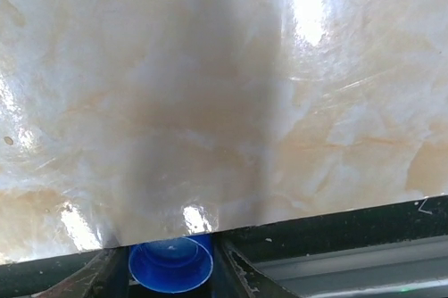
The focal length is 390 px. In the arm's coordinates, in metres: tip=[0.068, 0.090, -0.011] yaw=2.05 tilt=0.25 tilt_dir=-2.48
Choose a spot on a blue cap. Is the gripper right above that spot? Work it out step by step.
Blue cap: pixel (170, 265)
Where the gripper would land: (171, 243)
Offset right in the picture ≈ 0.000 m
Offset up in the picture ≈ -0.006 m
Picture right, in the arm's axes = (cos(yaw), sin(yaw)) = (cos(2.05), sin(2.05)) = (-0.461, 0.887)
Picture up, in the arm's axes = (-sin(yaw), cos(yaw)) = (-0.887, -0.461)
Move = offset right · picture right + offset up · picture up = 0.000 · (-0.461, 0.887) + (-0.006) · (-0.887, -0.461) = (0.005, 0.003) m
New position = tip + move = (0.068, 0.090) + (0.005, 0.003) = (0.073, 0.093) m
Length of the move = √(0.005² + 0.003²) = 0.006 m
Lined up (within 0.02 m)? 0.006 < 0.02, so yes
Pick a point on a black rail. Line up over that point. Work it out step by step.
Black rail: pixel (383, 232)
Where the gripper would land: (171, 243)
Offset right in the picture ≈ 0.079 m
Offset up in the picture ≈ 0.009 m
Picture right, in the arm's axes = (cos(yaw), sin(yaw)) = (cos(2.05), sin(2.05)) = (-0.461, 0.887)
Picture up, in the arm's axes = (-sin(yaw), cos(yaw)) = (-0.887, -0.461)
Move = offset right · picture right + offset up · picture up = 0.079 · (-0.461, 0.887) + 0.009 · (-0.887, -0.461) = (-0.044, 0.066) m
New position = tip + move = (0.068, 0.090) + (-0.044, 0.066) = (0.024, 0.156) m
Length of the move = √((-0.044)² + 0.066²) = 0.079 m
Lined up already (within 0.02 m)? 0.079 ≥ 0.02, so no
